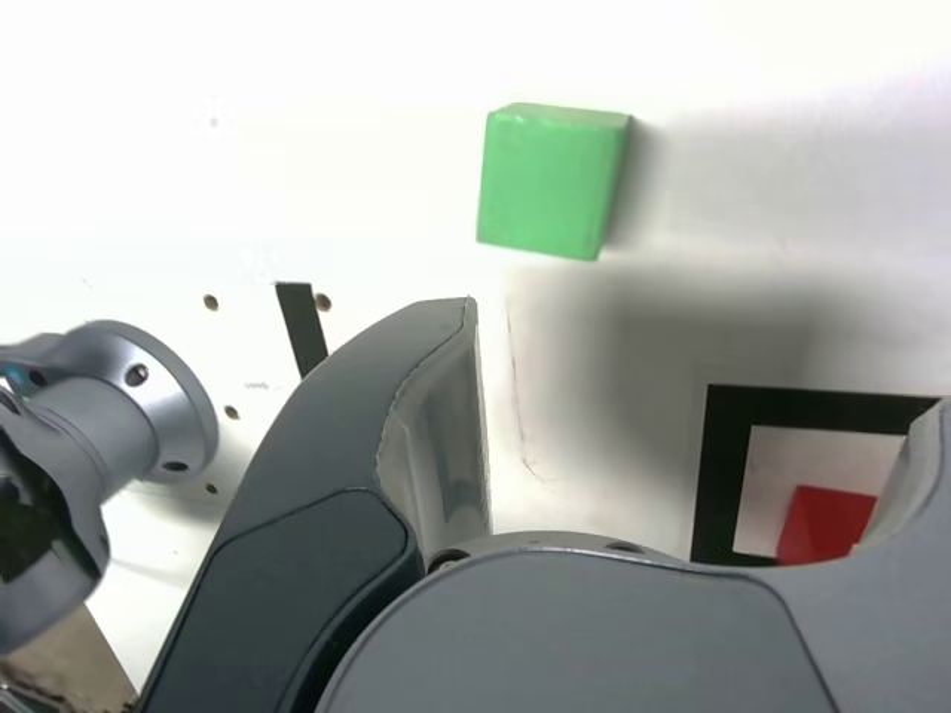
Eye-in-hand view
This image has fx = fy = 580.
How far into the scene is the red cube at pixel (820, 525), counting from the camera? Roughly 8.7 inches.
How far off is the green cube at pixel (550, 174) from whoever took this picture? That's 6.8 inches.
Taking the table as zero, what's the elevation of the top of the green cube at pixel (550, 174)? It reaches 1.5 inches.
